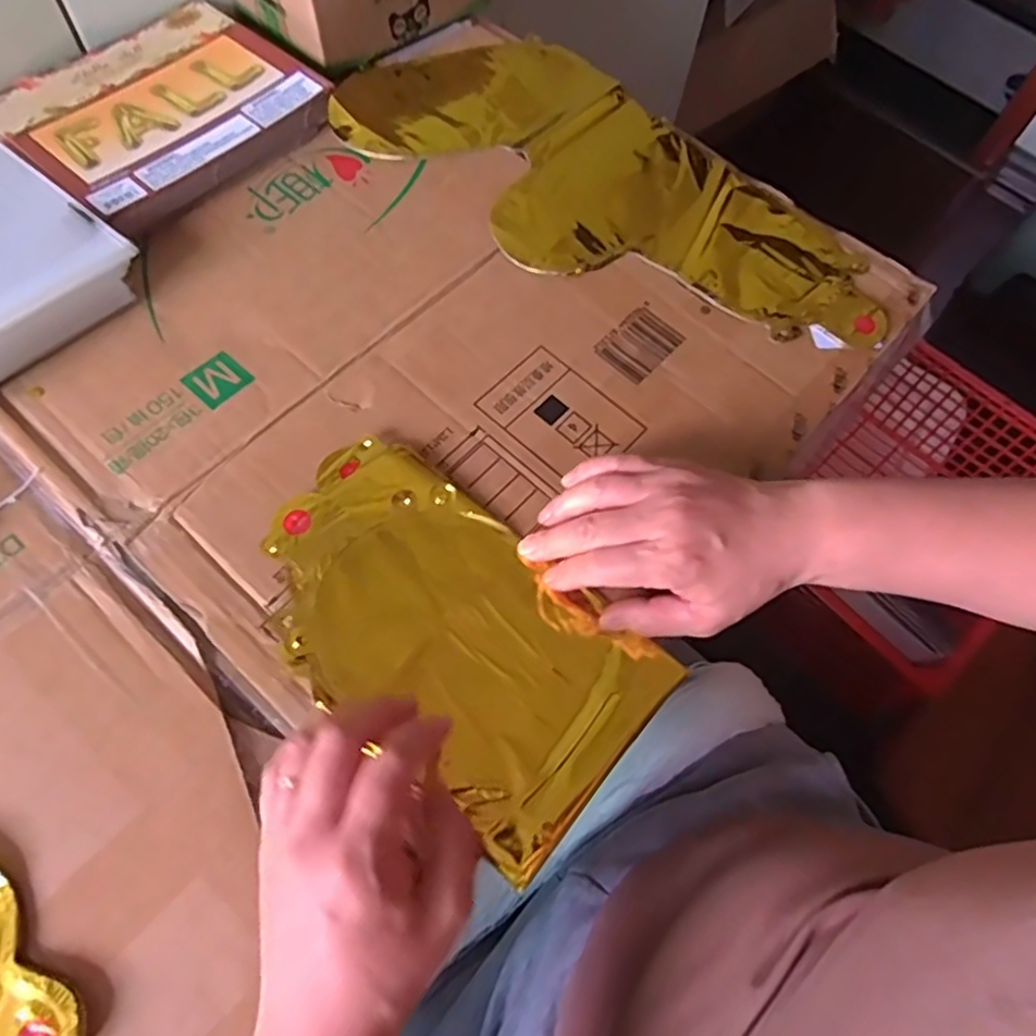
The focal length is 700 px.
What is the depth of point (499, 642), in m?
0.37
